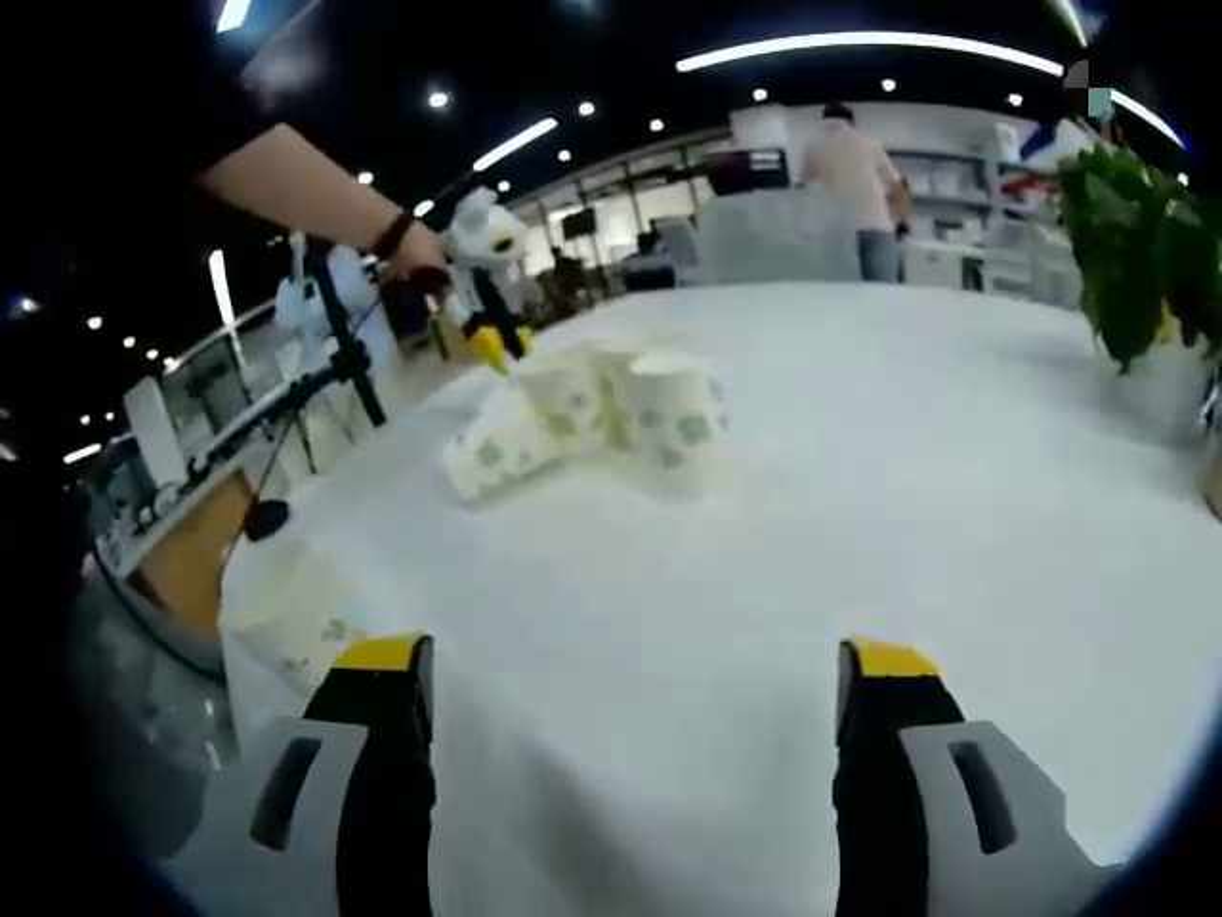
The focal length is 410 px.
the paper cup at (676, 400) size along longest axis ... 9.1 centimetres
